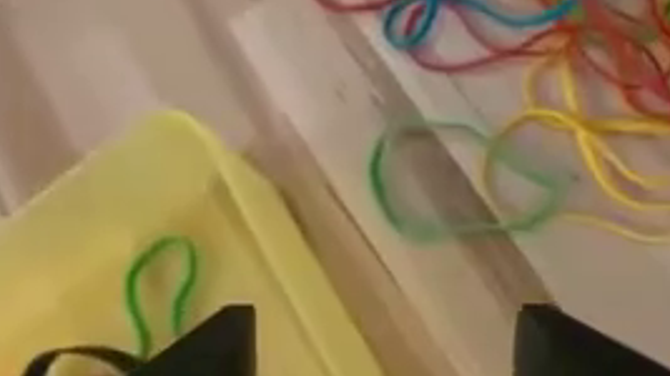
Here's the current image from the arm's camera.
The spot at (309,38) is less than 20 centimeters from camera, true? Write 1 for yes and 0 for no.
0
The spot at (111,161) is less than 17 centimeters from camera, true? Write 1 for yes and 0 for no.
0
The spot at (555,99) is less than 10 centimeters from camera, true? Write 1 for yes and 0 for no.
0
The spot at (420,329) is less than 19 centimeters from camera, true? Write 1 for yes and 0 for no.
0
The spot at (656,312) is less than 14 centimeters from camera, true? Write 1 for yes and 0 for no.
0
